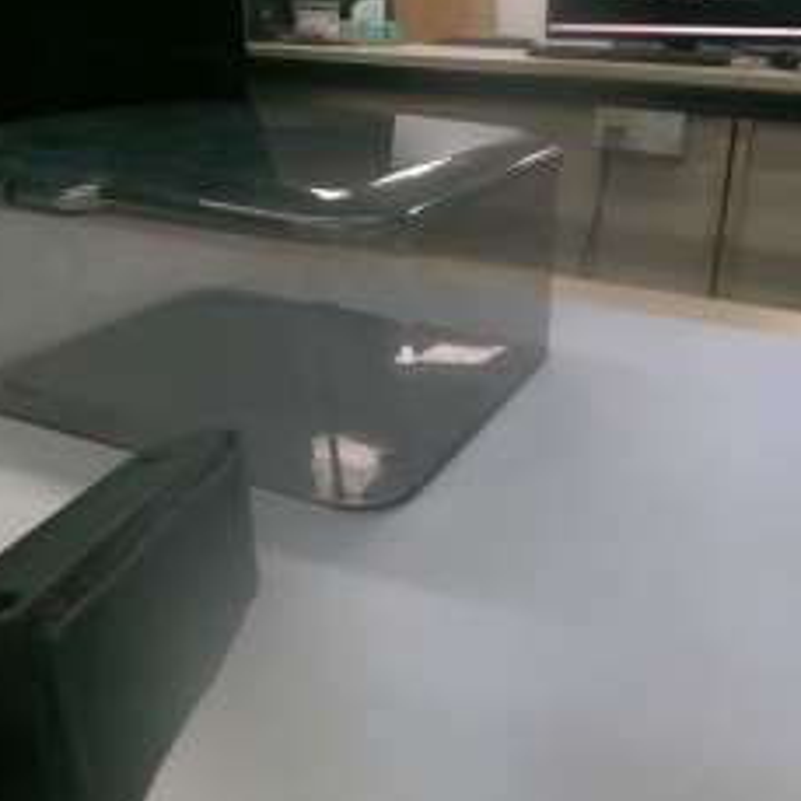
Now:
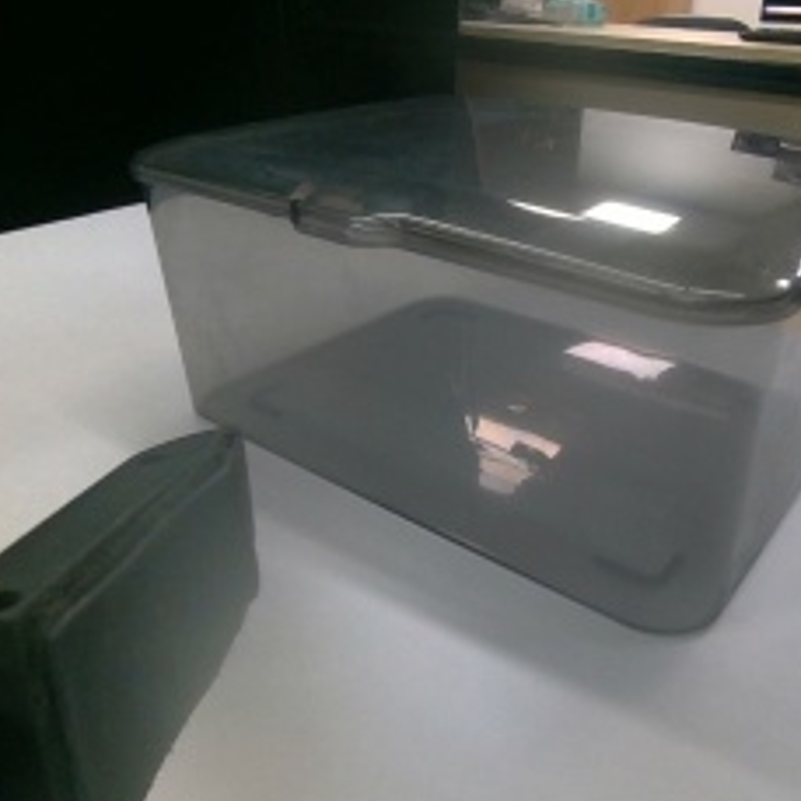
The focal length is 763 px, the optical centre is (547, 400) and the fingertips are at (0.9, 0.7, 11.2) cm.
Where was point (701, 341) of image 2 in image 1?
[349, 266]
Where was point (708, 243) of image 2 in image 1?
[351, 184]
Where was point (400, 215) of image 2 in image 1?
[99, 186]
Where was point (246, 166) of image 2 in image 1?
out of view
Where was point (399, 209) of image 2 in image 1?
[98, 182]
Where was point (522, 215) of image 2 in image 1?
[201, 178]
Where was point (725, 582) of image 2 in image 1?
[419, 466]
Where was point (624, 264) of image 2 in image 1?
[273, 205]
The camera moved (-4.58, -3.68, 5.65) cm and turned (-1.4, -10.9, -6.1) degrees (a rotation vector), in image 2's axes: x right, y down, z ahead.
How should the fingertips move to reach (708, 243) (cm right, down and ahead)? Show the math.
In image 1: (351, 184)
Lens distortion: small
Corrected for the turn = (351, 184) rotated by (1.4, 10.9, 6.1) degrees = (523, 158)
Parallax in x = 523 - 708 = -185 px
Pixels from centre = 523 - 547 = -24 px
Depth = (focal length × move right - pixels from centre × move ahead) / parallax = (763 × (-4.58) - (-24) × 5.65) / (-185) = (-3494.54 - (-135.6)) / (-185) = -3358.94 / (-185) = 18.2 cm
Right of the camera = (x - centre x) × depth / focal length = (708 - 547) × 18.2 / 763 = 3.8 cm
Down from the camera = (y - centre y) × depth / focal length = (243 - 400) × 18.2 / 763 = -3.7 cm
Offset = (right, down, depth) - fingertips = (3.8, -3.7, 18.2) - (0.9, 0.7, 11.2) = (2.9, -4.4, 7.0) cm
Would closing now pinch that exact spot? no
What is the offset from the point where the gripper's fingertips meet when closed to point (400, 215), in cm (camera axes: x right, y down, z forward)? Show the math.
In image 1: (99, 186)
Lens distortion: small
Corrected for the turn = (99, 186) rotated by (1.4, 10.9, 6.1) degrees = (297, 149)
Parallax in x = 297 - 400 = -103 px
Pixels from centre = 297 - 547 = -250 px
Depth = (focal length × move right - pixels from centre × move ahead) / parallax = (763 × (-4.58) - (-250) × 5.65) / (-103) = (-3494.54 - (-1412.5)) / (-103) = -2082.04 / (-103) = 20.2 cm
Right of the camera = (x - centre x) × depth / focal length = (400 - 547) × 20.2 / 763 = -3.9 cm
Down from the camera = (y - centre y) × depth / focal length = (215 - 400) × 20.2 / 763 = -4.9 cm
Offset = (right, down, depth) - fingertips = (-3.9, -4.9, 20.2) - (0.9, 0.7, 11.2) = (-4.8, -5.6, 9.0) cm
Would closing now pinch that exact spot? no
